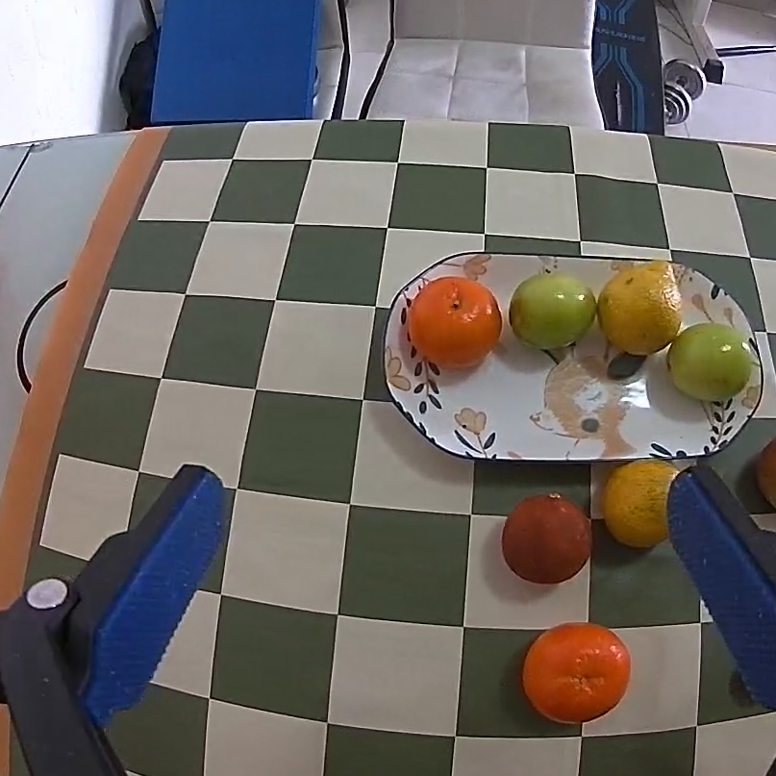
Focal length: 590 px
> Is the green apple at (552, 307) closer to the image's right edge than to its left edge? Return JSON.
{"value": "yes"}
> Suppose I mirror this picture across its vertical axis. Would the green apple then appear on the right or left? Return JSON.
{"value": "left"}
